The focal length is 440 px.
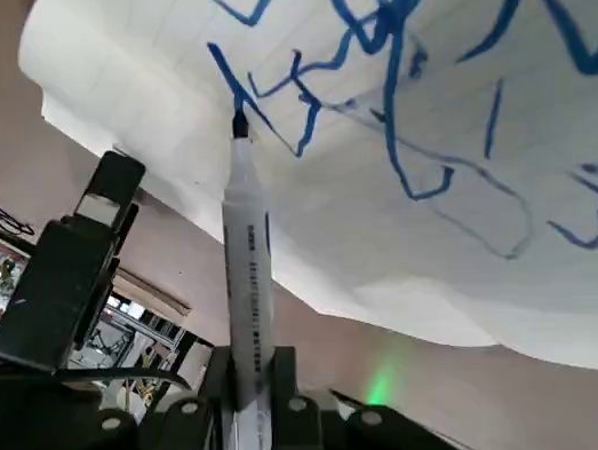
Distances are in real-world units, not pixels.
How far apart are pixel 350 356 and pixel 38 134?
0.33m

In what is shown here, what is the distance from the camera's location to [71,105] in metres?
0.18

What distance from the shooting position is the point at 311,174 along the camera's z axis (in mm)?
142

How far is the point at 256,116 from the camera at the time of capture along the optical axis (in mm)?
127

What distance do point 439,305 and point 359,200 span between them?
70mm

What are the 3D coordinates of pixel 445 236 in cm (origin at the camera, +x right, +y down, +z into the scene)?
(4.4, 0.3, 13.6)

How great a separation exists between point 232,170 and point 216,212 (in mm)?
91

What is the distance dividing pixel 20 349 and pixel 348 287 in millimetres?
146

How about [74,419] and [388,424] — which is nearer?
[388,424]

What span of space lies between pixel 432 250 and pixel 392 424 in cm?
6.3

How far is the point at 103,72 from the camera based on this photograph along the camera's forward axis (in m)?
0.14

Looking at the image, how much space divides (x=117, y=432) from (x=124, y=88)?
10.5 cm

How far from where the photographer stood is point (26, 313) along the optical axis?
0.17m

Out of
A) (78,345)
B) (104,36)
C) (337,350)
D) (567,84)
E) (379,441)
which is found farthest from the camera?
(337,350)

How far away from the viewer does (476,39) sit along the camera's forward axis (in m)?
0.08

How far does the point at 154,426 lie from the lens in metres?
0.10

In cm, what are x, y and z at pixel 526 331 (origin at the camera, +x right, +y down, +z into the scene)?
(8.3, 3.9, 16.6)

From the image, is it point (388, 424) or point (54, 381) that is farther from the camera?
point (54, 381)

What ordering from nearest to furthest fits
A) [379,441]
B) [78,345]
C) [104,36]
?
[379,441]
[104,36]
[78,345]

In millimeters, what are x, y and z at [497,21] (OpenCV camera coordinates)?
(32, -33, 72)

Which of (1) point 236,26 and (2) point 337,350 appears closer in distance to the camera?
(1) point 236,26

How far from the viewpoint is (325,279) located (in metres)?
0.23

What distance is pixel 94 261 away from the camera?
186mm
